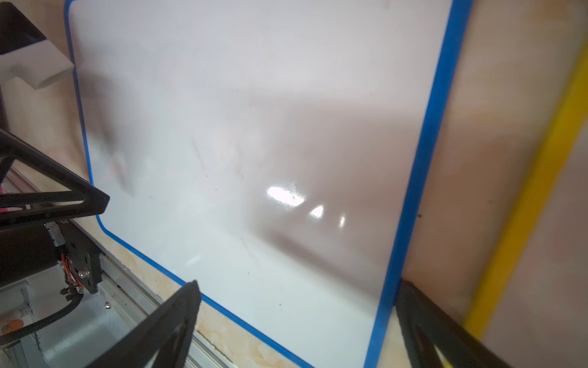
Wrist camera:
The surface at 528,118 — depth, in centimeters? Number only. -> 7.0
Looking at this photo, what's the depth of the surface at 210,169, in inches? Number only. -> 5.5
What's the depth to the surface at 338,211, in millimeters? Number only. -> 106
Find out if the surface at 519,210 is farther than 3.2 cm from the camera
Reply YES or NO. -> YES
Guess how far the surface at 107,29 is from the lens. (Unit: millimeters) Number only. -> 163
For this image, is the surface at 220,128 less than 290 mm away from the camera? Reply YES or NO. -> YES
